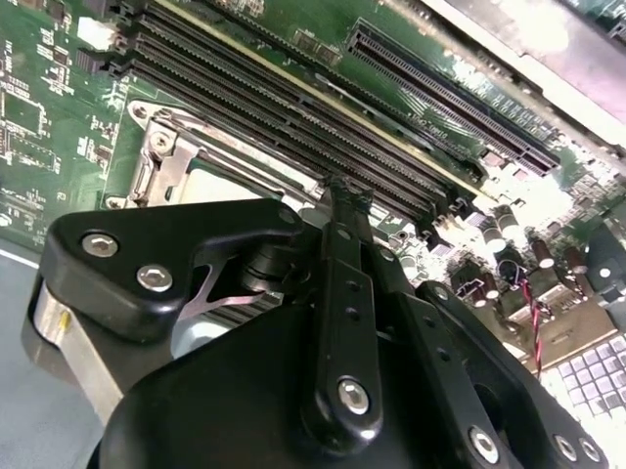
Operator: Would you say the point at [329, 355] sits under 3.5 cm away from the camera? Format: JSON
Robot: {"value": false}
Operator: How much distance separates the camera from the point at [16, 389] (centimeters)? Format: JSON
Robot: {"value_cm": 18}
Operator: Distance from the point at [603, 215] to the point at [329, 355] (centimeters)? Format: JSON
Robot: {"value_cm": 16}
